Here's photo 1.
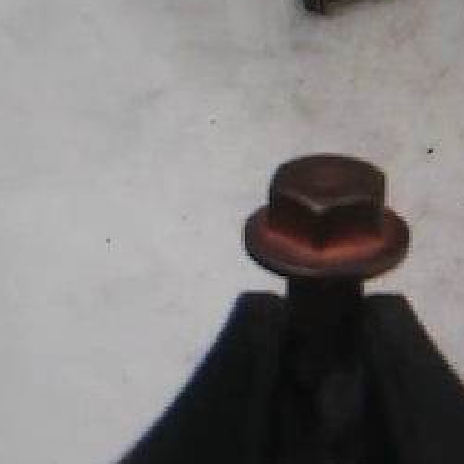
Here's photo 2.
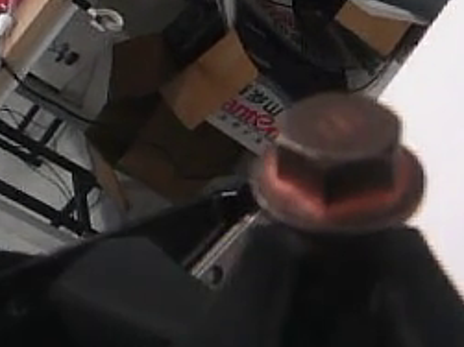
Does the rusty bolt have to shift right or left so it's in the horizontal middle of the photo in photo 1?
Left

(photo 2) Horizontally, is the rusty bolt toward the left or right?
Right

